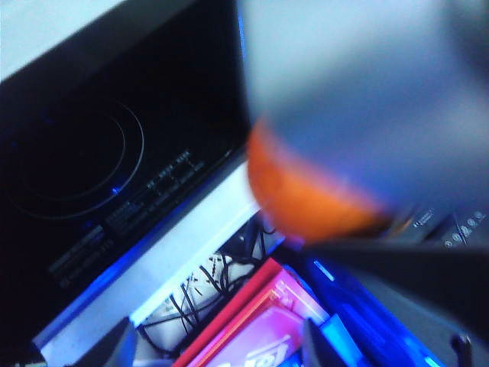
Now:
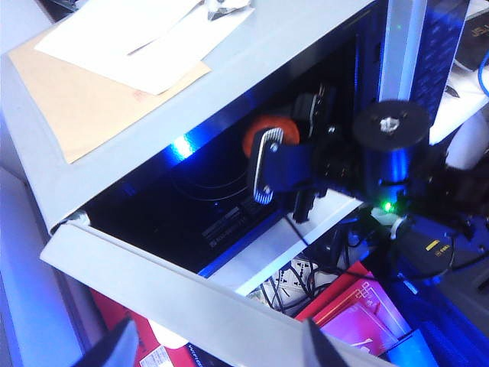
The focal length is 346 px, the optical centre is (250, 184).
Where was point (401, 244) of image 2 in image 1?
hidden
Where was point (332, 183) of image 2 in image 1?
moved
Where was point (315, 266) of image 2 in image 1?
[228, 259]
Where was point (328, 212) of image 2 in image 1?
[227, 218]
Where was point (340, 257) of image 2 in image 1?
[255, 245]
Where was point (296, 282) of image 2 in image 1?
[208, 281]
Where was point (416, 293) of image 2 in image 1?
[332, 280]
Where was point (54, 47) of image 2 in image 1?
out of view
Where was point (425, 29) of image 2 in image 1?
out of view
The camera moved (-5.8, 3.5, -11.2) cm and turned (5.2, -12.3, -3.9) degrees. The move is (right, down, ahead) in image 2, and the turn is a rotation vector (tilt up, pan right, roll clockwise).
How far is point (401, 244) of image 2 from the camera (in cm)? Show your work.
Match in image 1: hidden, so can't triangulate
Depth ≈ 69.8 cm
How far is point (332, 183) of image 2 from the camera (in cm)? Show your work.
Match in image 1: it moved, so can't triangulate
Depth ≈ 37.6 cm
